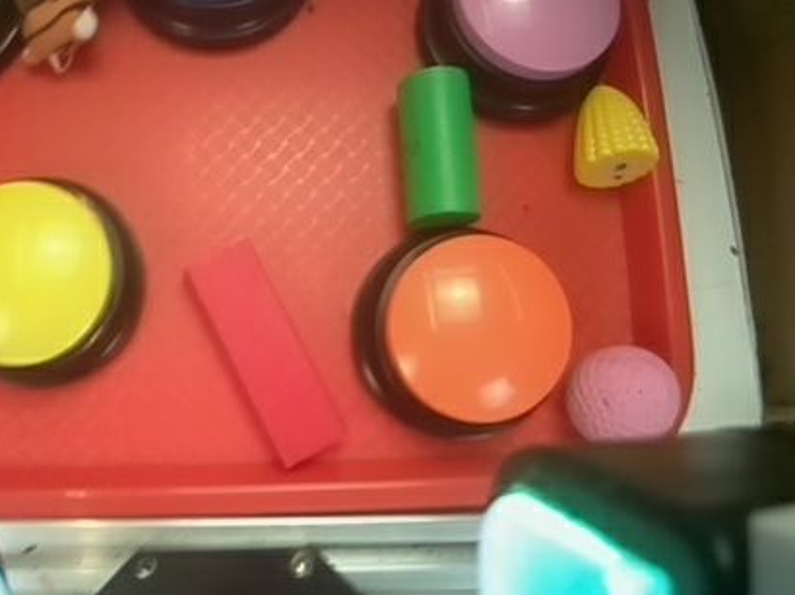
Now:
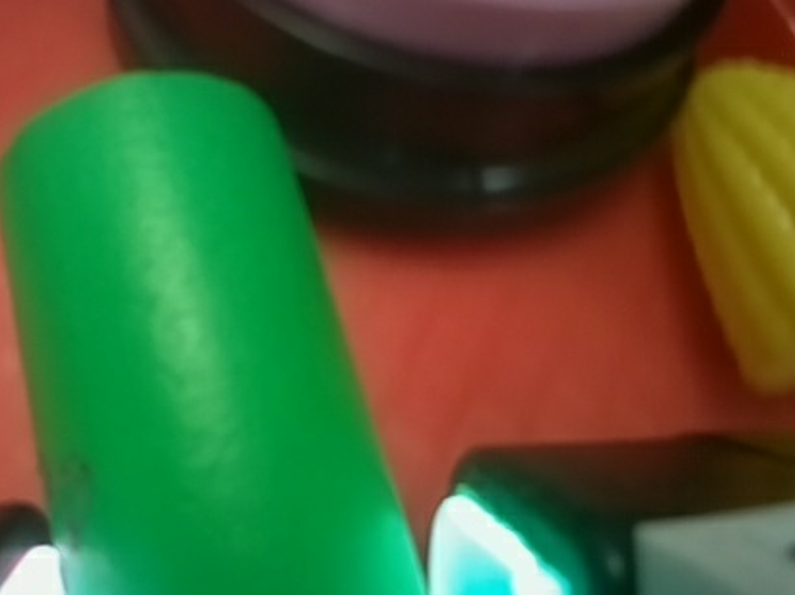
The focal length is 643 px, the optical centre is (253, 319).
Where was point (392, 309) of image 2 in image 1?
[482, 136]
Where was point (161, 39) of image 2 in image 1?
[438, 45]
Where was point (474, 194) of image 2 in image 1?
[516, 109]
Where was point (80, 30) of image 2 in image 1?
[406, 26]
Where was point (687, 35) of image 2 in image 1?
[582, 77]
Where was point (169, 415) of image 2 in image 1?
[435, 136]
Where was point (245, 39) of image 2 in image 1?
[464, 55]
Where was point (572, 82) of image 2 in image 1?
[543, 84]
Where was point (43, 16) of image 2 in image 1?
[394, 18]
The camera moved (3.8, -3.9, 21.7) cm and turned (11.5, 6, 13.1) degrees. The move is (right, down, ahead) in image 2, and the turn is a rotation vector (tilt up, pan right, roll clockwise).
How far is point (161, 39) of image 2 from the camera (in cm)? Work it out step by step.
Same point in image 1: (438, 45)
Lens distortion: small
Corrected for the turn = (438, 45) rotated by (-11.5, -6, -13.1) degrees = (311, 166)
Disparity in x = 311 - 161 = 150 px
Pixels from centre = 311 - 253 = 58 px
Depth = (focal length * move right - pixels from centre * move ahead) / disparity = (643 * 3.8 - 58 * 21.7) / 150 = (2443.4 - 1258.6) / 150 = 1184.8 / 150 = 7.9 cm
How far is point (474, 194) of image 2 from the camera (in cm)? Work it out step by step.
Same point in image 1: (516, 109)
Lens distortion: small
Corrected for the turn = (516, 109) rotated by (-11.5, -6, -13.1) degrees = (395, 206)
Disparity in x = 395 - 474 = -79 px
Pixels from centre = 395 - 253 = 142 px
Depth = (focal length * move right - pixels from centre * move ahead) / disparity = (643 * 3.8 - 142 * 21.7) / (-79) = (2443.4 - 3081.4) / (-79) = -638 / (-79) = 8.1 cm
